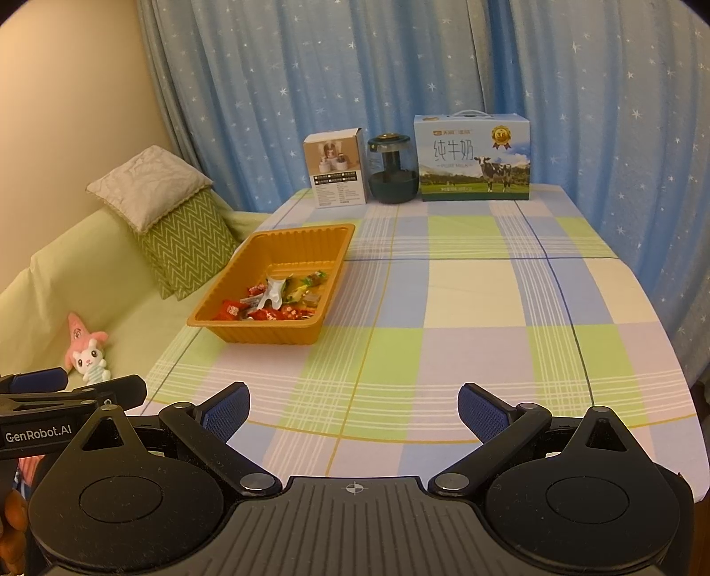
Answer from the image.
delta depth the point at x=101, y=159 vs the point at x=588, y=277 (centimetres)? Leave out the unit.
63.9
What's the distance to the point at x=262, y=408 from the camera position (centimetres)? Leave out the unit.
38.9
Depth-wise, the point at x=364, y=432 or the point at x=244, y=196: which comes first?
point at x=364, y=432
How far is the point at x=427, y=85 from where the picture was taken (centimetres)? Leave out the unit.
85.1
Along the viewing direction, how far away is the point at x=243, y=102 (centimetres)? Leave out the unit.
116.1
